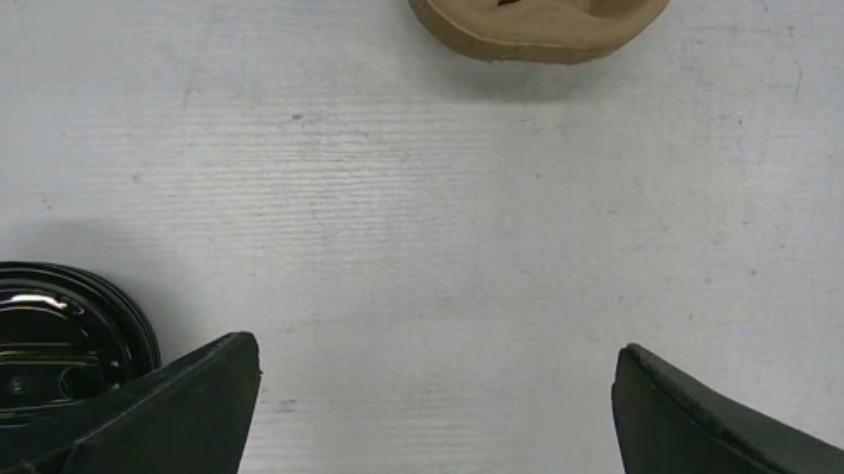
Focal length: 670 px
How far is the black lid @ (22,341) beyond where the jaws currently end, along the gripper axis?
Moving straight along its axis, the tool tip reaches the level of the black lid @ (22,341) after 2.0 in.
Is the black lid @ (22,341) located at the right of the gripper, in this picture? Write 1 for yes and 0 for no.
0
